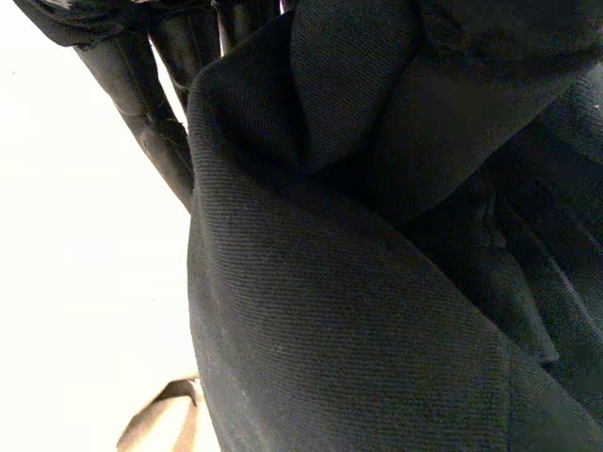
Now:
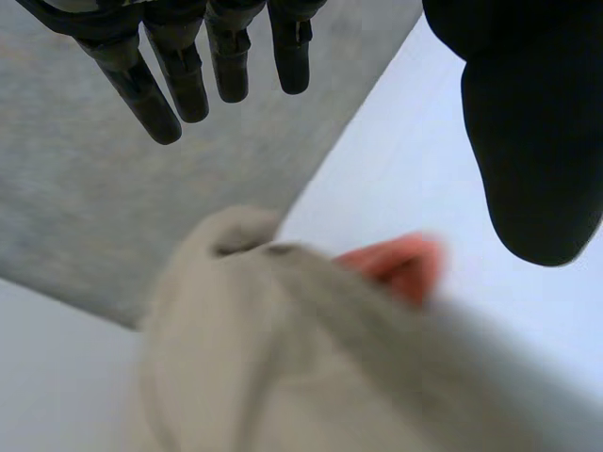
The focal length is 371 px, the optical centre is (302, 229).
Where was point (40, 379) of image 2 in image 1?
out of view
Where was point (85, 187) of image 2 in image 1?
out of view
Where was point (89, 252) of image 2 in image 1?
out of view
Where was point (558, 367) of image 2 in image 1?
out of view
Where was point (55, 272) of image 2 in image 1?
out of view
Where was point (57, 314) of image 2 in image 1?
out of view
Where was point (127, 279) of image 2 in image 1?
out of view
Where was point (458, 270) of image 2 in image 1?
out of view
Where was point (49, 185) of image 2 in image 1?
out of view
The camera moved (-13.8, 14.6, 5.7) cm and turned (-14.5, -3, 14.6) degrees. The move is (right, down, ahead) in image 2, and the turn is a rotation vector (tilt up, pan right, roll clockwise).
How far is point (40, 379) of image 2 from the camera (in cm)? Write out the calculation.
Same point in image 1: out of view, so can't triangulate
Depth by eye ≈ 40.0 cm
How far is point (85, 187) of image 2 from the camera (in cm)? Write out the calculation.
Same point in image 1: out of view, so can't triangulate
Depth by eye ≈ 52.3 cm
